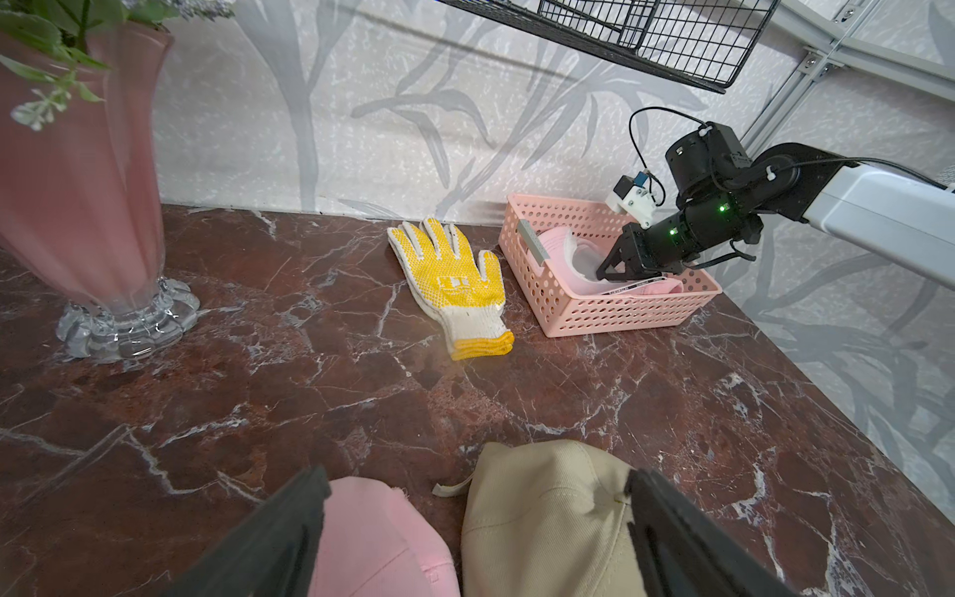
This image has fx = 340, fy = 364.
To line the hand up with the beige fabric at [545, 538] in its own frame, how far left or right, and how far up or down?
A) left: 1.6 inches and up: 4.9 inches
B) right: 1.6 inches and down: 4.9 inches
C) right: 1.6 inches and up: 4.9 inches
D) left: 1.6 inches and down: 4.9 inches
B
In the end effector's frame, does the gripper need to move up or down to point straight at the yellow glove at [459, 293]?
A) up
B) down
B
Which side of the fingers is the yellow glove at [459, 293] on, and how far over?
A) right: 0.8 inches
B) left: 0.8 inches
B
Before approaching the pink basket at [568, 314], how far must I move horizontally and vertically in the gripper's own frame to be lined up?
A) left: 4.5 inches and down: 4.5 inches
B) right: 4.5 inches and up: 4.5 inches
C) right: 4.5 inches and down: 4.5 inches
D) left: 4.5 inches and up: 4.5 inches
C
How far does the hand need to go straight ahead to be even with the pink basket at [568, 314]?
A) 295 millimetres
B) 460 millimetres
A
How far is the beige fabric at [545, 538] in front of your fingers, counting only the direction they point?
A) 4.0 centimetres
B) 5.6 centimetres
B
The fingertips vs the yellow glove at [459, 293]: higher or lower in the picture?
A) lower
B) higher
A
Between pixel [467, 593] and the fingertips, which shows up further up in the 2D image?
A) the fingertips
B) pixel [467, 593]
A
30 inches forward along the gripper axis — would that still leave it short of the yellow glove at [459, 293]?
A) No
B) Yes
A
